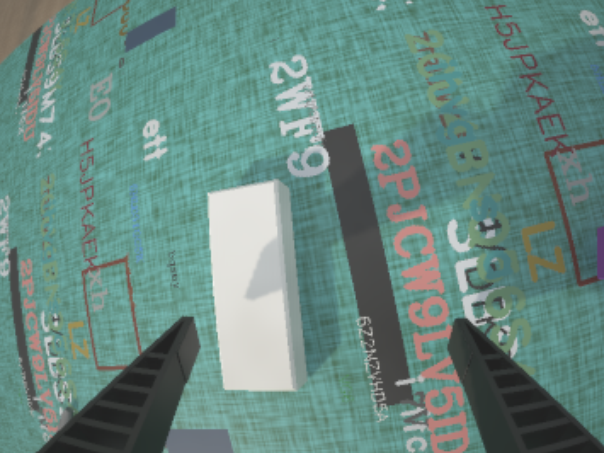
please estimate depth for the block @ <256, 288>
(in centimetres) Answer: 13.4
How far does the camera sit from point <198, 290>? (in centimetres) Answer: 16.0
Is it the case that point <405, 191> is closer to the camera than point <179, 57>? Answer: Yep
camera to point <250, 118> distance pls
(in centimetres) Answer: 16.5
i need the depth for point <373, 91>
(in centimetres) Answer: 15.0
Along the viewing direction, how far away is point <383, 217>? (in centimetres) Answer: 14.2
